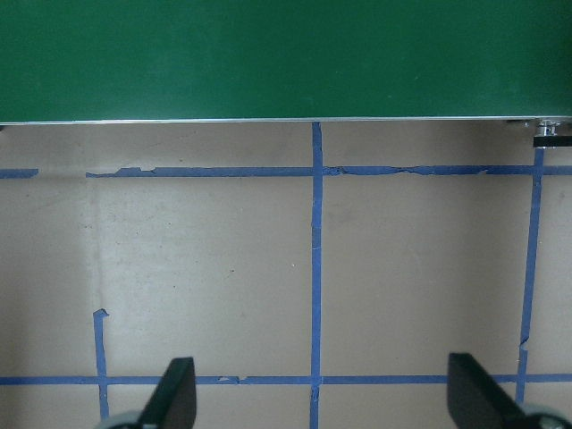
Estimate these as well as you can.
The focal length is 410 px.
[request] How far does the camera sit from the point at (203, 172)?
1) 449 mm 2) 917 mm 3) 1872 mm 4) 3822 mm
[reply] 1) 449 mm
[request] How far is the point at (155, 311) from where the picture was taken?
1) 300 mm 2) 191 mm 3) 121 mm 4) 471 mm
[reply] 4) 471 mm
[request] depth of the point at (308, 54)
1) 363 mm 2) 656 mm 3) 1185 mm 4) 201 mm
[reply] 1) 363 mm
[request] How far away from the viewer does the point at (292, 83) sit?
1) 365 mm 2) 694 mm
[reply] 1) 365 mm
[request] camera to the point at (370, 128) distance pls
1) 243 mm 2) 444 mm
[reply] 2) 444 mm
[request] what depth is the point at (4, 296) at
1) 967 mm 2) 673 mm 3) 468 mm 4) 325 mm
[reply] 3) 468 mm
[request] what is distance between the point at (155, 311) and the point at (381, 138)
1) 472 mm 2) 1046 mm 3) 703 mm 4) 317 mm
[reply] 4) 317 mm
